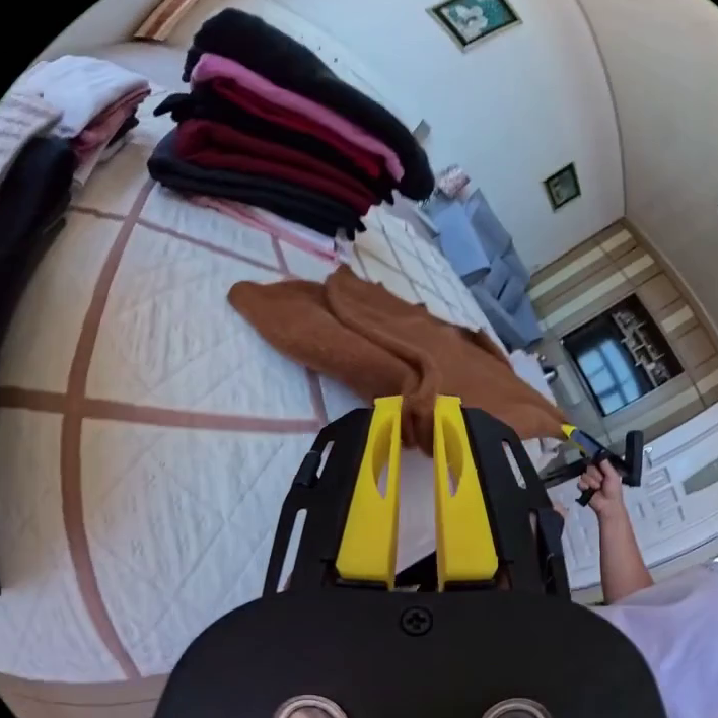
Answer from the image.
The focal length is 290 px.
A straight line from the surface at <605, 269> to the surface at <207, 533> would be five hundred twenty-nine centimetres long.
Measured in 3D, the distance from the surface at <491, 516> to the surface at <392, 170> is forty-seven centimetres.
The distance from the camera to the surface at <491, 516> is six centimetres.
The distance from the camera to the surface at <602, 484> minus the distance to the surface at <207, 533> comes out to twenty-two centimetres.
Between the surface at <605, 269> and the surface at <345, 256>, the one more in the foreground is the surface at <345, 256>.
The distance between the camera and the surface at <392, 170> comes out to thirty-nine centimetres.
